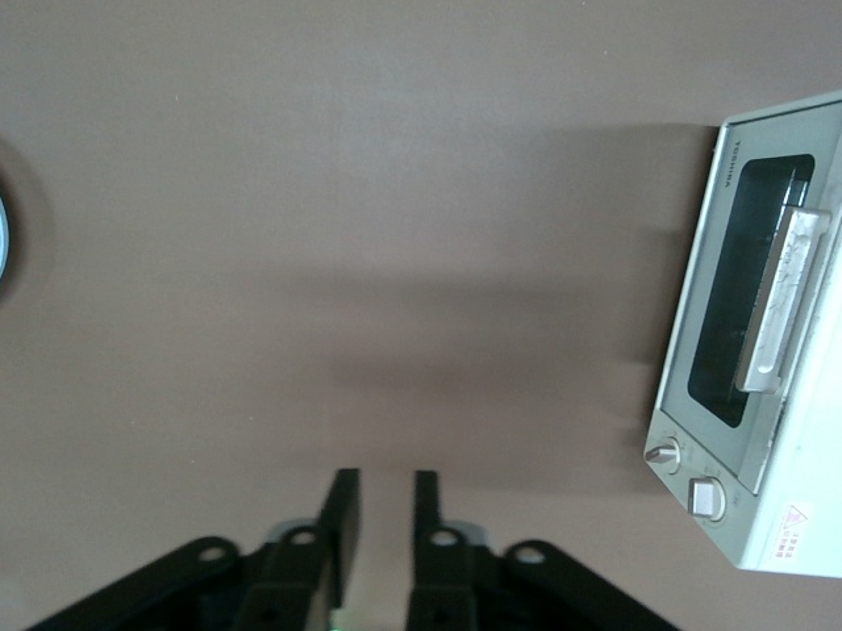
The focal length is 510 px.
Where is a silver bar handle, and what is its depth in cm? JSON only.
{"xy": [803, 226], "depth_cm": 34.4}
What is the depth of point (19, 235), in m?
0.509
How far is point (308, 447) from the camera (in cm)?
57.9
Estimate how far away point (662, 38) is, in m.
0.488
